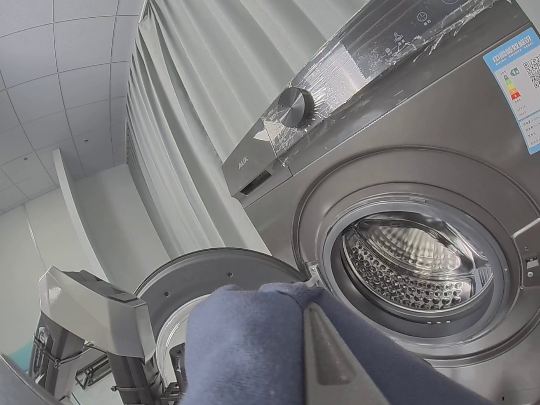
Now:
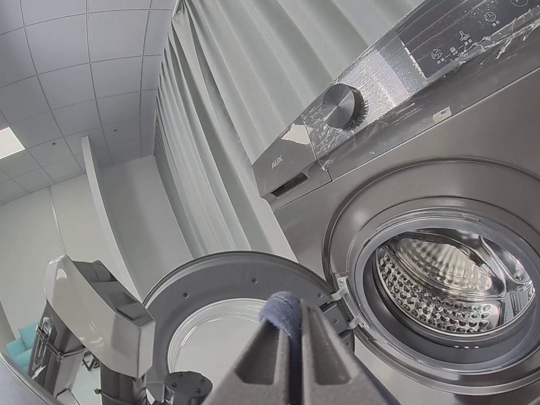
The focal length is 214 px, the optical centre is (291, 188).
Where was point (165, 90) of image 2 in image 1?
[135, 96]
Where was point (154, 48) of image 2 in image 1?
[122, 54]
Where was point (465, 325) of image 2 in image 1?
[438, 302]
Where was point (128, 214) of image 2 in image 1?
[105, 225]
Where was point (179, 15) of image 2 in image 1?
[146, 21]
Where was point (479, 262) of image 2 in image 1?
[447, 244]
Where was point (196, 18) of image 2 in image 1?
[163, 22]
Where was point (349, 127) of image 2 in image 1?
[302, 126]
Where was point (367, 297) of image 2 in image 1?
[337, 281]
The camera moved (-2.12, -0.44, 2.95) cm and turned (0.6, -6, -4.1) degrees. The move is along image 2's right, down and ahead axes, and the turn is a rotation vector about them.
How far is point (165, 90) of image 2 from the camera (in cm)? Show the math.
In image 1: (135, 96)
Lens distortion: too large to triangulate
Depth ≈ 220.1 cm
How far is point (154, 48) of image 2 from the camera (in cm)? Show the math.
In image 1: (122, 54)
Lens distortion: too large to triangulate
Depth ≈ 190.7 cm
